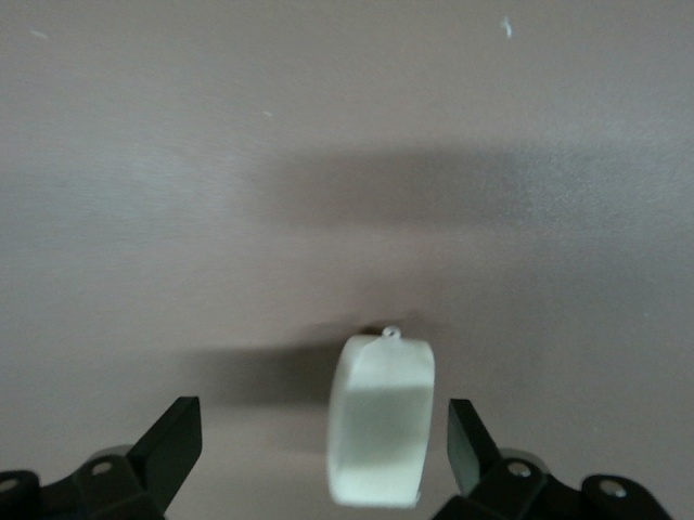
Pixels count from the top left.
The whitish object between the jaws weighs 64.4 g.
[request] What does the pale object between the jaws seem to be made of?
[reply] It looks like smooth plastic, though it's hard to be certain from this view.
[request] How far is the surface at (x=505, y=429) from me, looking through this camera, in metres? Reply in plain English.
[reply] It's about 0.198 metres away.
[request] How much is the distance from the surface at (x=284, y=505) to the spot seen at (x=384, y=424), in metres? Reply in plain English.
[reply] Around 0.078 metres, point to point.
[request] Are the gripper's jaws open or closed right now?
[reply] They are open, with a wide gap between them.
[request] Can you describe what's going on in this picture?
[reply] Two black gripper jaws reach in from the bottom corners over a plain greyish surface. Between them is a pale, whitish object with rounded sides and a small loop-like bit at its top end. Soft shadows fall across the surface, which has a few tiny light marks.
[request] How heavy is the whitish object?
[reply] 64.4 g
